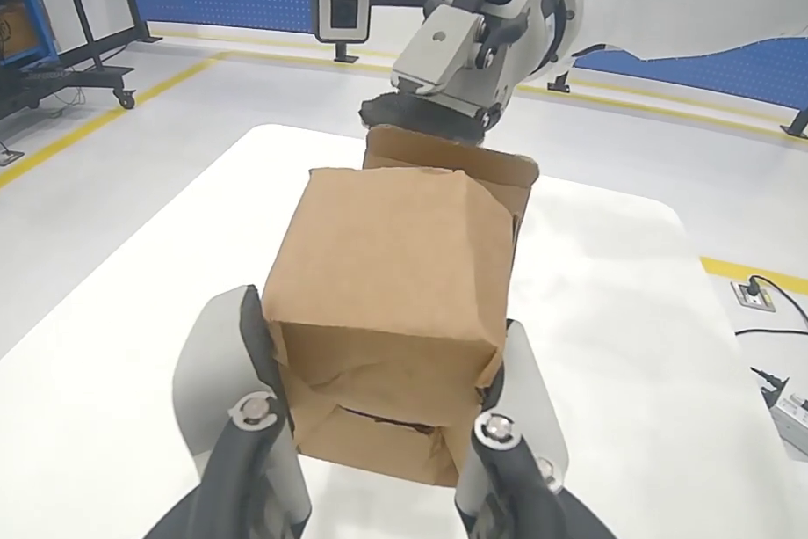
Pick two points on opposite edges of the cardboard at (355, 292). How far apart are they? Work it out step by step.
Physical size ~ 6.5 cm
Edge pixels: (271, 272), (504, 327)
Size in the image = sqrt((504 - 271)**2 + (327 - 272)**2) = 239 px
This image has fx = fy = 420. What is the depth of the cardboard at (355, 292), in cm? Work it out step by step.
Distance from the camera = focal length * physical size / size in the image = 420 * 6.5 / 239 = 11.4 cm
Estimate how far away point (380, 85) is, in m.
2.45
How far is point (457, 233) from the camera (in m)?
0.12
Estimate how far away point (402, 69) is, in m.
0.17
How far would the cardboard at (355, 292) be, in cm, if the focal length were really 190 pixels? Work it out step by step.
Distance from the camera = focal length * physical size / size in the image = 190 * 6.5 / 239 = 5.2 cm
